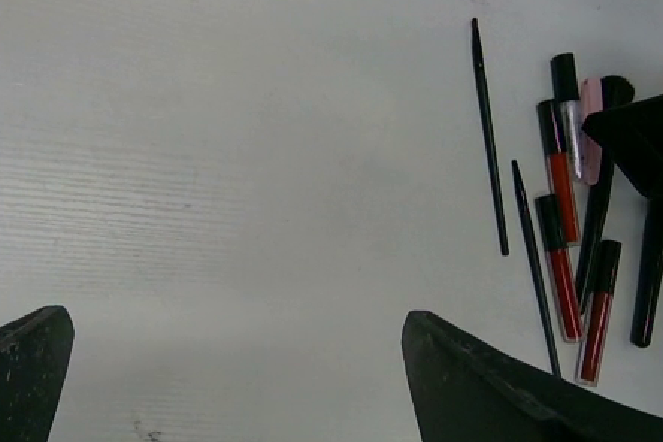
Does moving the thin black pencil near <475, 27> to the image centre require increasing its x-coordinate? No
Wiping the photo from its right edge toward its left edge, which gets reached sooner, the thin black pencil near <475, 27> or the pale pink stick near <590, 93>? The pale pink stick
